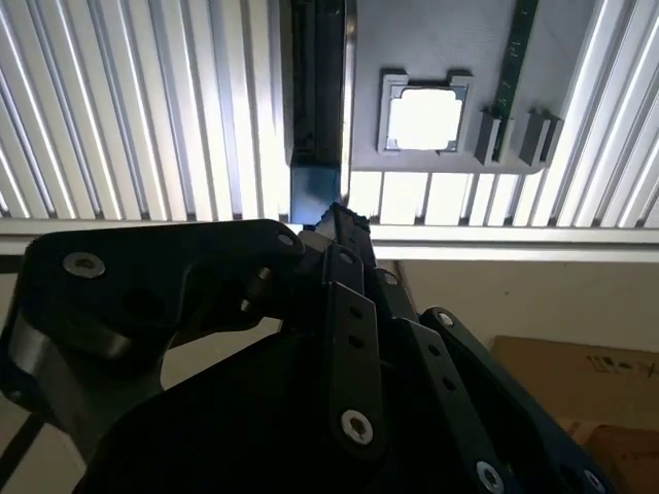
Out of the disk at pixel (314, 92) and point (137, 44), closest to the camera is the disk at pixel (314, 92).
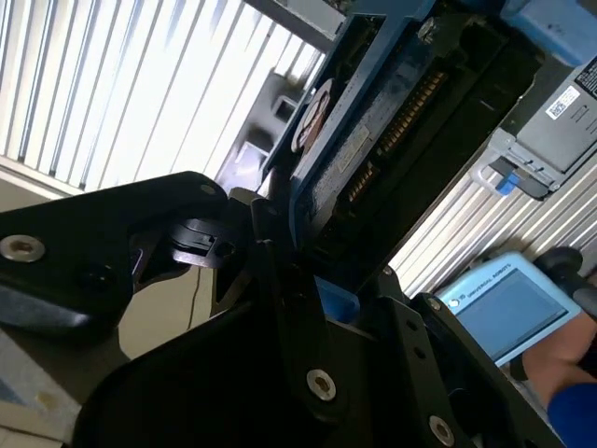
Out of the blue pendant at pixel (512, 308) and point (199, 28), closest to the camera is point (199, 28).
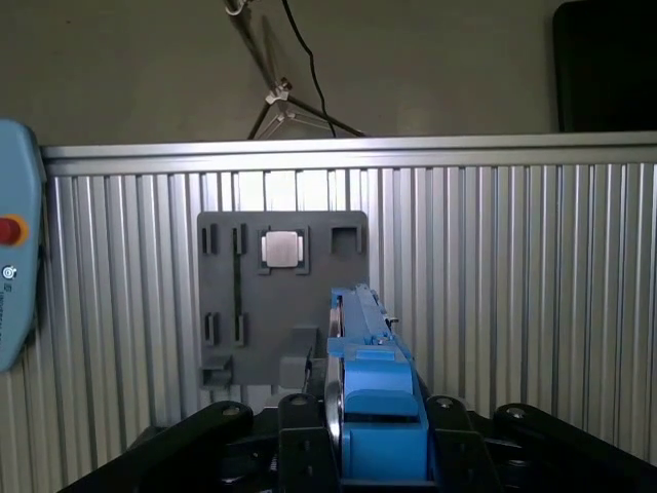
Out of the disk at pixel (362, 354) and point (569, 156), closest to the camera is the disk at pixel (362, 354).
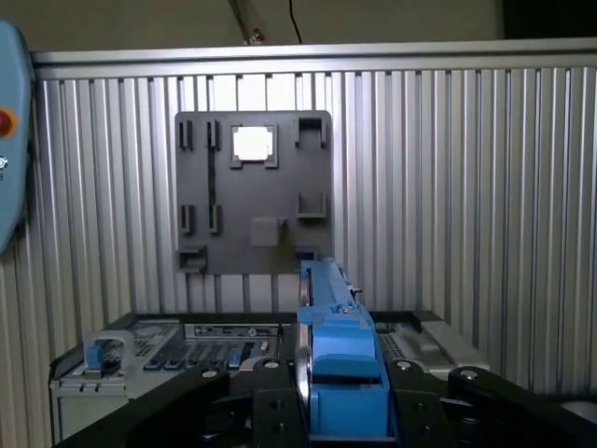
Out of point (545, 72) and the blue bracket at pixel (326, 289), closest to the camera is the blue bracket at pixel (326, 289).
